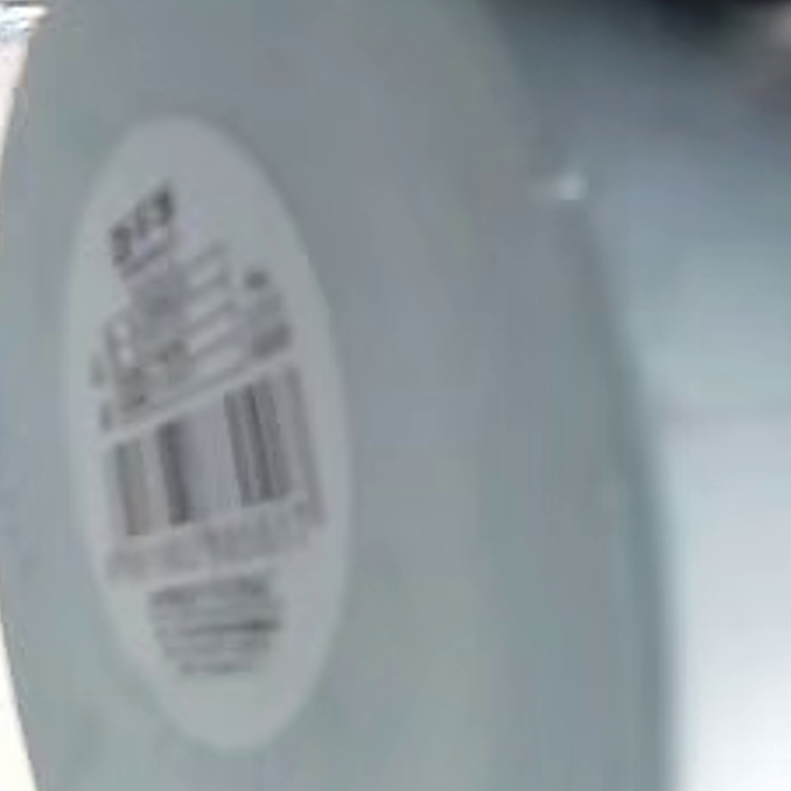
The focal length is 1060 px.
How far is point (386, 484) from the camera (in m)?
0.06
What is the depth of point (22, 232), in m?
0.10
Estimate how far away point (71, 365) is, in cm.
8.9
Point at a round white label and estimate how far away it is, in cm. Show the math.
Pixel: (201, 358)
Endpoints: (172, 121), (246, 746)
Span in the image = √((246 − 172)² + (746 − 121)²) = 629 px
Real span ≈ 4.4 cm
Distance from the camera = focal length × real span / span in the image = 1060 × 4.4 / 629 = 7.4 cm
